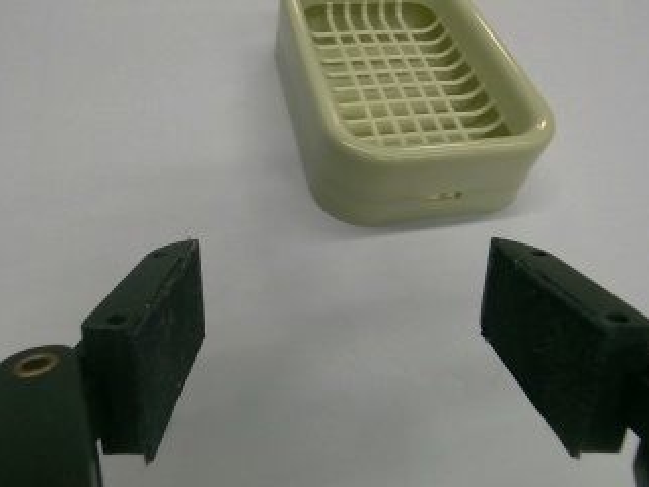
**Find the soap dish. Give the pixel, then the depth in inches.**
<412, 108>, 7.2 inches

**So how far away from us is point <380, 214> in this picture?**
6.3 inches

